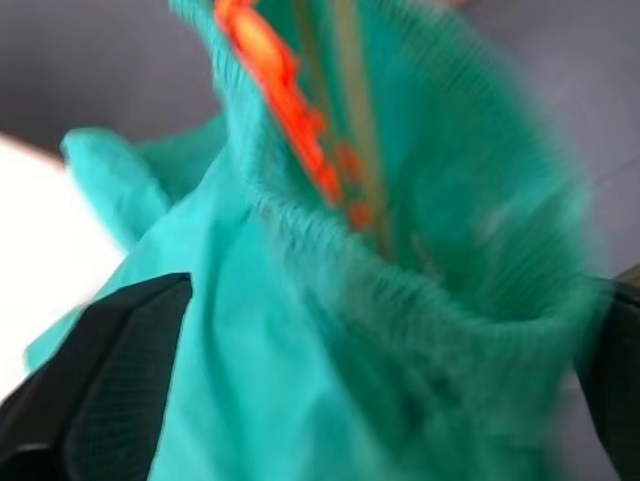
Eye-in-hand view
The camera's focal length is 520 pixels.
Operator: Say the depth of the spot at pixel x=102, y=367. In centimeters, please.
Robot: That's 6.8 cm.
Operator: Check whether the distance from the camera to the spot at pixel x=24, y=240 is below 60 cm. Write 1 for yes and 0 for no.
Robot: 1
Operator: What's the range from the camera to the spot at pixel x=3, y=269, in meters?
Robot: About 0.348 m.
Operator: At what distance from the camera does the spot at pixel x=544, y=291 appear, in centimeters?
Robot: Somewhere near 8.7 cm.
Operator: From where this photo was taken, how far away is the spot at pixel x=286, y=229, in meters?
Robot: Its depth is about 0.094 m.
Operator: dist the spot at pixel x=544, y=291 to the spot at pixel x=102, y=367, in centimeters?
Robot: They're about 6.9 cm apart.
